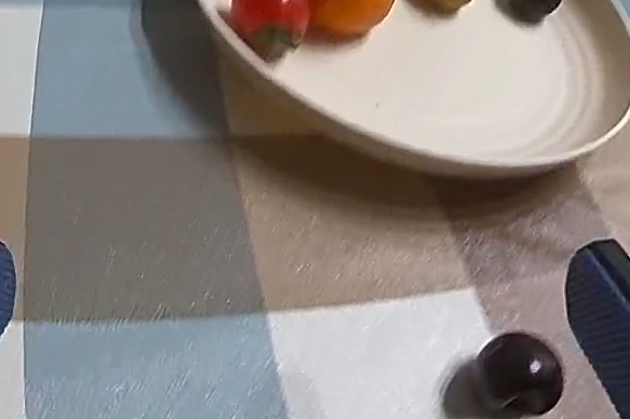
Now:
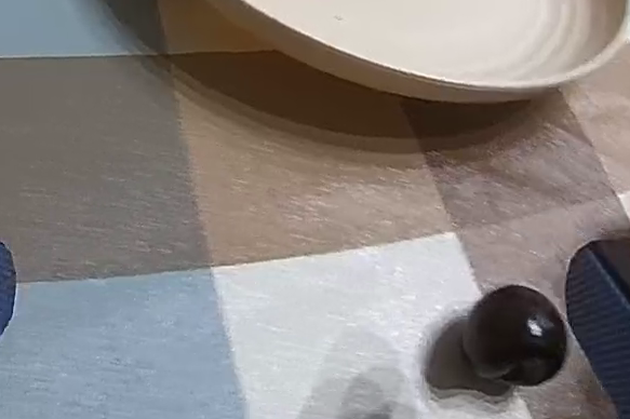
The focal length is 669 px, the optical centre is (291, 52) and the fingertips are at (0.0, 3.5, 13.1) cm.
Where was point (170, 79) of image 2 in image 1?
[232, 158]
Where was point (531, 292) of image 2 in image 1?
[535, 338]
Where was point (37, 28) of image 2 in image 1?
[117, 112]
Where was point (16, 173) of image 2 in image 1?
[102, 234]
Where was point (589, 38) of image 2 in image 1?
[602, 116]
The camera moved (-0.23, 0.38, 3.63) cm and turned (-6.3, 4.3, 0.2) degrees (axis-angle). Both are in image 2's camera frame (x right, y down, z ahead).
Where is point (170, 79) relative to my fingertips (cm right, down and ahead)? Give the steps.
Match in image 1: (232, 158)
Lens distortion: too large to triangulate
Depth ≈ 20.3 cm
Right of the camera = (x − centre x) × depth / focal length = (170 − 291) × 20.3 / 669 = -3.7 cm
Down from the camera = (y − centre y) × depth / focal length = (79 − 52) × 20.3 / 669 = 0.8 cm
Offset = (right, down, depth) − fingertips = (-3.7, 0.8, 20.3) − (0.0, 3.5, 13.1) = (-3.7, -2.7, 7.2) cm
Between the fingers? no
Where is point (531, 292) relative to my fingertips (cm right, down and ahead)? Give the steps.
Match in image 1: (535, 338)
Lens distortion: too large to triangulate
Depth ≈ 16.0 cm
Right of the camera ≈ 6.3 cm
Down from the camera ≈ 6.3 cm
Offset = (right, down, depth) − fingertips = (6.3, 6.3, 16.0) − (0.0, 3.5, 13.1) = (6.3, 2.8, 2.9) cm
Between the fingers? no
